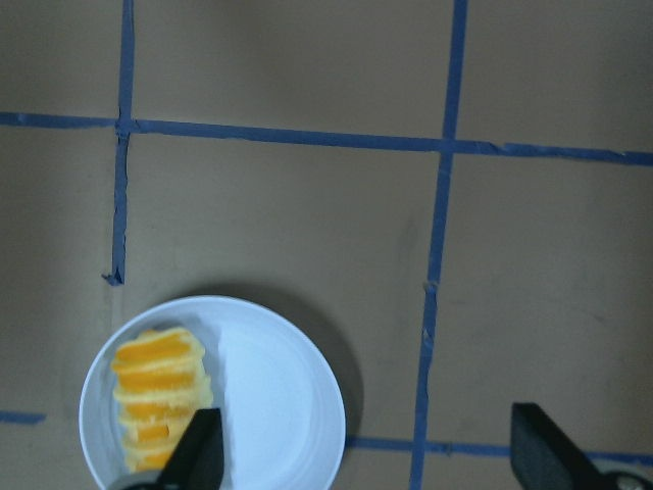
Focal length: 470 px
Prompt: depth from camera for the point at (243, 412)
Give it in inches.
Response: 15.0 in.

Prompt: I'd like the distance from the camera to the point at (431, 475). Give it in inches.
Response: 15.1 in.

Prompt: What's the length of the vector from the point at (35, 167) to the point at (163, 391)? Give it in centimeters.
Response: 19.7 cm.

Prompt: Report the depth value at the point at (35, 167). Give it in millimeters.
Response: 362 mm.

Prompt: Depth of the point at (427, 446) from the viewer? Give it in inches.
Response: 15.0 in.

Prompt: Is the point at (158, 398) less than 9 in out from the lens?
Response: No.

